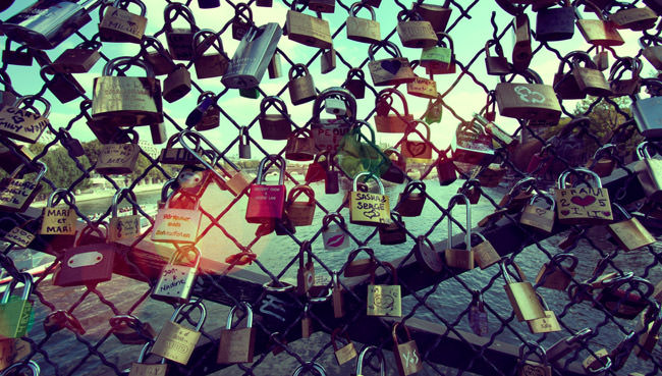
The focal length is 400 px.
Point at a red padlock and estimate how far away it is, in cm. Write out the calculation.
Pixel: (267, 195)
Edges: (260, 222), (277, 155)
Apparent size = √((277 − 260)² + (222 − 155)²) = 69 px
Actual size ≈ 6.7 cm
Depth = focal length × actual size ÷ apparent size = 400 × 6.7 ÷ 69 = 38.8 cm
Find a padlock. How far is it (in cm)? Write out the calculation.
Pixel: (456, 253)
Edges: (459, 195), (459, 268)
Apparent size = 268 − 195 = 73 px
Actual size ≈ 7.9 cm
Depth = focal length × actual size ÷ apparent size = 400 × 7.9 ÷ 73 = 43.3 cm
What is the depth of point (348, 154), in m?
0.42
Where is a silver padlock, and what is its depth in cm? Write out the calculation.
Pixel: (253, 56)
Edges: (231, 88), (275, 22)
Apparent size = √((275 − 231)² + (88 − 22)²) = 79 px
Actual size ≈ 7.6 cm
Depth = focal length × actual size ÷ apparent size = 400 × 7.6 ÷ 79 = 38.5 cm
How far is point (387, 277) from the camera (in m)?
0.46
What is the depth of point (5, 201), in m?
0.40
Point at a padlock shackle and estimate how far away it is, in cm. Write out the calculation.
Pixel: (450, 222)
Edges: (459, 194), (465, 250)
Apparent size = √((465 − 459)² + (250 − 194)²) = 56 px
Actual size ≈ 6.2 cm
Depth = focal length × actual size ÷ apparent size = 400 × 6.2 ÷ 56 = 44.3 cm
